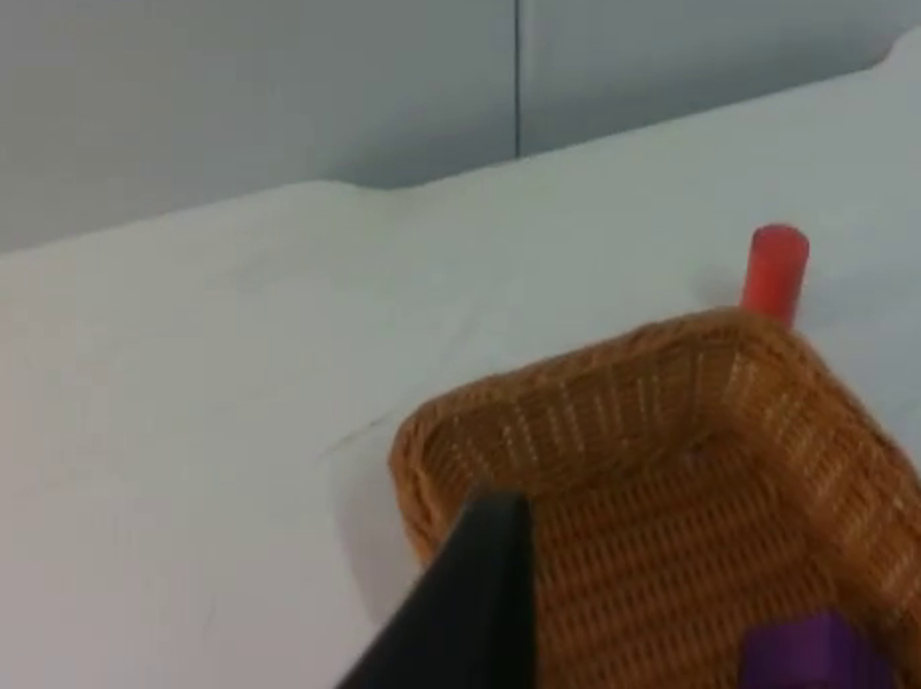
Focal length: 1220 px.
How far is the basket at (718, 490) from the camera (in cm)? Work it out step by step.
Actual size ~ 14.6 cm
Opposite edges: (742, 312), (742, 636)
Size in pixels = 636 - 312 = 324 px
Depth = focal length * actual size / size in pixels = 1220 * 14.6 / 324 = 55.0 cm
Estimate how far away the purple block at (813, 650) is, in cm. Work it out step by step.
Actual size ~ 5.3 cm
Opposite edges: (742, 650), (874, 650)
Size in pixels = 874 - 742 = 132 px
Depth = focal length * actual size / size in pixels = 1220 * 5.3 / 132 = 49.0 cm
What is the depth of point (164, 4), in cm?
65.1
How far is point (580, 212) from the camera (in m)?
0.73
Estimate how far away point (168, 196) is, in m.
0.73
